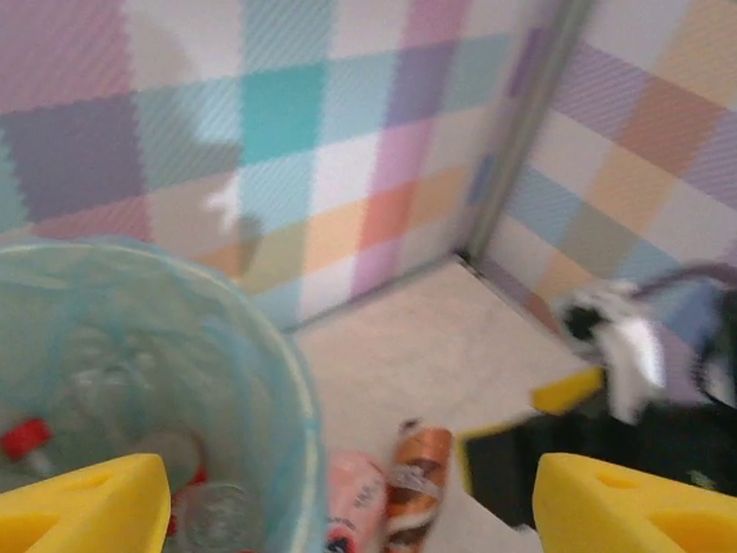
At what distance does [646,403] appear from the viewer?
30.0 centimetres

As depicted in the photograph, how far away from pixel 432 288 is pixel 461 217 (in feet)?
0.412

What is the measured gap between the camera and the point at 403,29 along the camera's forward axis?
0.506 meters

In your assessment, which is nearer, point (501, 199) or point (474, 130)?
point (474, 130)

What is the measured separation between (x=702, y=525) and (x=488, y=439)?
9.61 inches

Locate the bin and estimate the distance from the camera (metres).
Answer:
(290, 362), 0.278 metres

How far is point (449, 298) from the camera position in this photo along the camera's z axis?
777 mm

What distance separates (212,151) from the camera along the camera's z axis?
44.8 centimetres

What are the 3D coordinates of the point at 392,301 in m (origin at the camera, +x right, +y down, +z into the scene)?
(0.033, 0.035, 0.754)

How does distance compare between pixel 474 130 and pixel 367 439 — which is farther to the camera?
pixel 474 130

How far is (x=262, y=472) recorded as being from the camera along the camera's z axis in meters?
0.330

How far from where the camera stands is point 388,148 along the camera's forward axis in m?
0.603

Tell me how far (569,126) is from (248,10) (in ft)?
1.551

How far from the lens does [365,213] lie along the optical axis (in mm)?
654

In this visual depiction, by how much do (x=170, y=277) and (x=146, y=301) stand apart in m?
0.033

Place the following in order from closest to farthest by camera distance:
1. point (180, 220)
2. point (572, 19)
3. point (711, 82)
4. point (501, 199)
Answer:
point (180, 220), point (711, 82), point (572, 19), point (501, 199)

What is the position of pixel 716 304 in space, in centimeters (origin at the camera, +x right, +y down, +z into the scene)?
(16.0, 1.3, 25.0)

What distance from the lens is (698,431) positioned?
0.275 meters
